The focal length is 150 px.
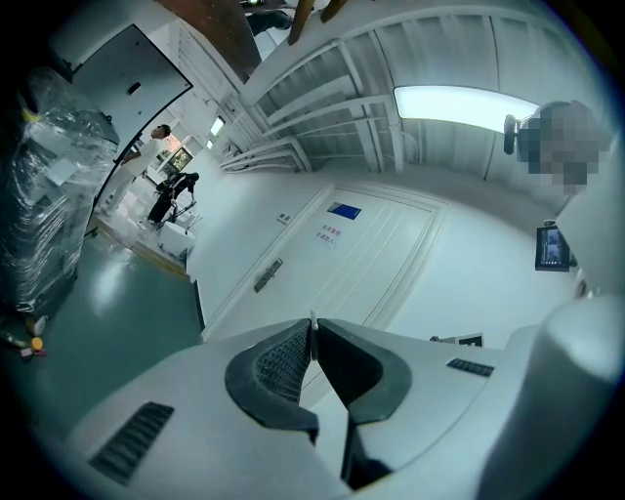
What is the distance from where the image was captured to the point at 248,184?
2.82 meters

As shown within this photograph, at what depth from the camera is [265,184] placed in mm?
2354

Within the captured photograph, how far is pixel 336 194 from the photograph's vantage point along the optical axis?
1.34m

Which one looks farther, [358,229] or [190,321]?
[190,321]

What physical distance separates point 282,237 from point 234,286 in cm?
66.8

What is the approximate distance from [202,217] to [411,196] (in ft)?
14.49

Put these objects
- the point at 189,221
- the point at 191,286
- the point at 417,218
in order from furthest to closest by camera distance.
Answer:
the point at 189,221 → the point at 191,286 → the point at 417,218

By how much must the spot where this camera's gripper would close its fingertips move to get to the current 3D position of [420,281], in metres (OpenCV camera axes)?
(0.564, 0.124, 0.557)

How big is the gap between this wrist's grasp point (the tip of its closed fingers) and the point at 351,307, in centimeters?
74.9

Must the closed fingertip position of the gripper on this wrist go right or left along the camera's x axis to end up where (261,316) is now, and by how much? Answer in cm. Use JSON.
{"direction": "left", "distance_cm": 38.3}

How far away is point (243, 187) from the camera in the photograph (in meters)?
2.87

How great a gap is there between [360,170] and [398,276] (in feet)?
3.76

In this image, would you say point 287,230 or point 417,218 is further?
point 287,230

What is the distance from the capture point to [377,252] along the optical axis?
34.23 inches

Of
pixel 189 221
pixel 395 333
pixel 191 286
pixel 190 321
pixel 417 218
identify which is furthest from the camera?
pixel 189 221

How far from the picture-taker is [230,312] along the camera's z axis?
1164 millimetres

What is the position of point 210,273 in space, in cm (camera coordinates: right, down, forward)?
(-130.2, 33.1, 166.6)

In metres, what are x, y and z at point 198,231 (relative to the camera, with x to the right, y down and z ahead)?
(-2.588, -0.373, 2.888)

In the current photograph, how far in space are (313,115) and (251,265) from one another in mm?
1505

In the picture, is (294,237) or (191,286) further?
(191,286)

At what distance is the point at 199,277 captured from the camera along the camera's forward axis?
69.72 inches

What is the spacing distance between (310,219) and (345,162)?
89.9 cm

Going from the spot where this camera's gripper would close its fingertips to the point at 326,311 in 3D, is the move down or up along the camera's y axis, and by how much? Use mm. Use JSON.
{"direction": "down", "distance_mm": 316}

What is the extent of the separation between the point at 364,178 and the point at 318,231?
0.70 meters

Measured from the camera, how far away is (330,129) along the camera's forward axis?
1.39m

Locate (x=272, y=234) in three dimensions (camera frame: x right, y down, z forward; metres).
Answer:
(-0.388, -0.133, 1.440)

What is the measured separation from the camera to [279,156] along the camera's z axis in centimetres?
211.1
